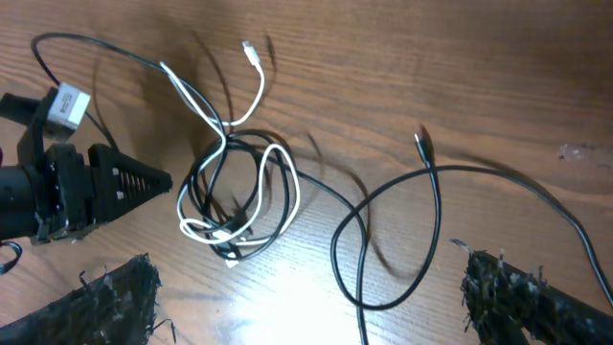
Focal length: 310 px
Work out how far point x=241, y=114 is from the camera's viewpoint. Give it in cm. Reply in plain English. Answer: Judging by eye, point x=241, y=114 is 34.1 cm from the camera.
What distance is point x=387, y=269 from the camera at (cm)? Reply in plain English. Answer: The photo places point x=387, y=269 at a depth of 29.5 cm.
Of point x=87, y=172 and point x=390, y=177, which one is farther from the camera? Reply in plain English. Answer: For point x=390, y=177 versus point x=87, y=172, the deeper object is point x=390, y=177.
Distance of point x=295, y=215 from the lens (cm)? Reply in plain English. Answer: The range from the camera to point x=295, y=215 is 32.3 cm.
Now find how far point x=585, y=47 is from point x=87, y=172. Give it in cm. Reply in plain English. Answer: Measured in 3D, the distance from point x=87, y=172 to point x=585, y=47 is 41.4 cm.
